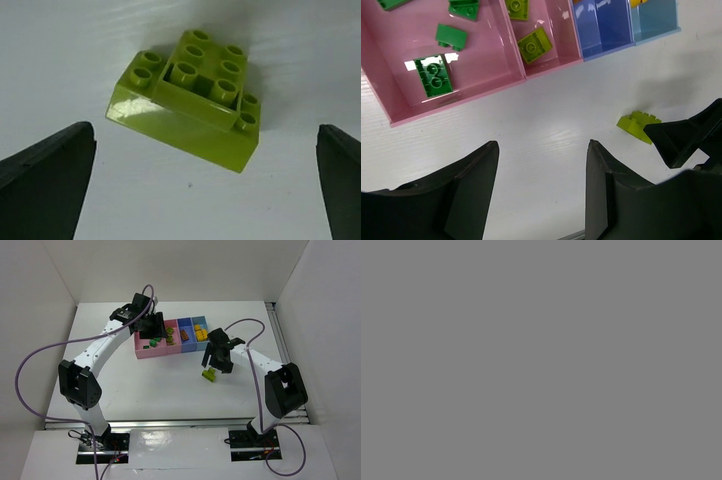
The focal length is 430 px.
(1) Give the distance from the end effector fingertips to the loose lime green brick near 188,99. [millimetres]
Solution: 17
